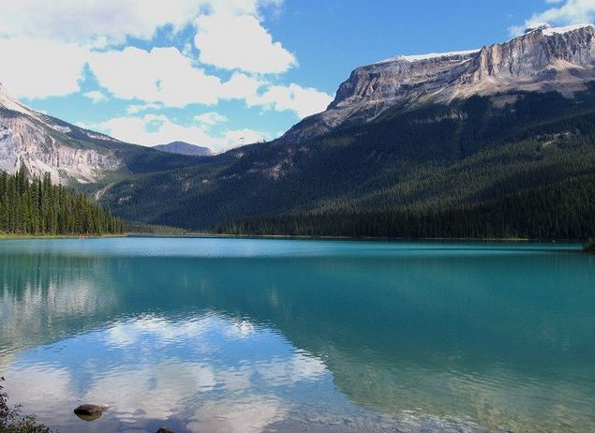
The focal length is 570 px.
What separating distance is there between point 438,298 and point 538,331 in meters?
16.6

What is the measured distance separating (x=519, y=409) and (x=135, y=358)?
18153mm

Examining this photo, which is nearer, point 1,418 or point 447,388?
point 1,418

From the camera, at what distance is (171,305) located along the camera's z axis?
47.8m

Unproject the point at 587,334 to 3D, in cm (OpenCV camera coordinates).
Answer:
(1870, 761, 3703)

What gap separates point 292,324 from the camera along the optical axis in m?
39.5

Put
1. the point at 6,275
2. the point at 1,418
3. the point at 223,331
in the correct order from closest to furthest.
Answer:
the point at 1,418, the point at 223,331, the point at 6,275

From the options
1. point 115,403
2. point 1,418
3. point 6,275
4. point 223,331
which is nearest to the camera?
point 1,418

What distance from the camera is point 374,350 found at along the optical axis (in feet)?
102

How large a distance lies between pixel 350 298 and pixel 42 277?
118ft

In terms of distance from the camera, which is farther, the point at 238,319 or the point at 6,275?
the point at 6,275

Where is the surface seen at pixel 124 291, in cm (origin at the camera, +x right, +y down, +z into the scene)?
(-1725, 751, 5585)

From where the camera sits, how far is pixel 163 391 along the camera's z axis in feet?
75.4

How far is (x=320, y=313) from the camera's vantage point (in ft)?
146

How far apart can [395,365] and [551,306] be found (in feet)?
88.2

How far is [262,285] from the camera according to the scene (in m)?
64.0

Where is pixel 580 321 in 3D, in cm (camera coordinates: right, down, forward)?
(2081, 769, 4214)

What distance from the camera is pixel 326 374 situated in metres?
26.0

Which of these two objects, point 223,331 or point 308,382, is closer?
point 308,382

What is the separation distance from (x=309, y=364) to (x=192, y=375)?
5885 mm

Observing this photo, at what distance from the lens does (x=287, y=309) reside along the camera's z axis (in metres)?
46.3

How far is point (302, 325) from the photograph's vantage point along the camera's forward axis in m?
39.1

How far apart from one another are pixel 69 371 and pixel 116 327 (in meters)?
11.1
